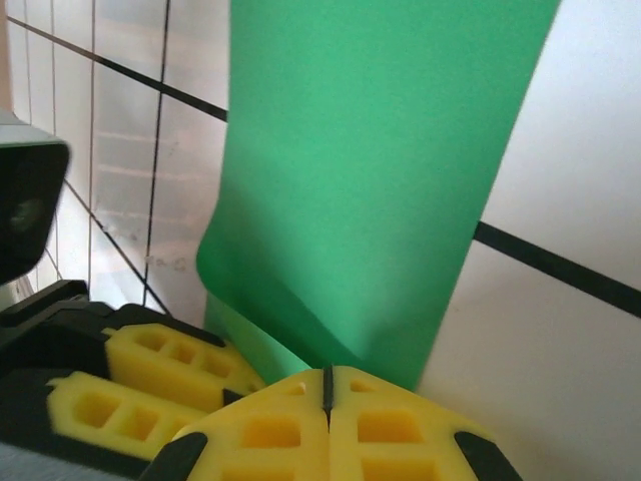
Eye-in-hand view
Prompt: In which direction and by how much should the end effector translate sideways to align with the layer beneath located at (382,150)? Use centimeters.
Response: right 1.2 centimeters

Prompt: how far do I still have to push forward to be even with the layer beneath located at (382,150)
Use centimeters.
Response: 2.5 centimeters

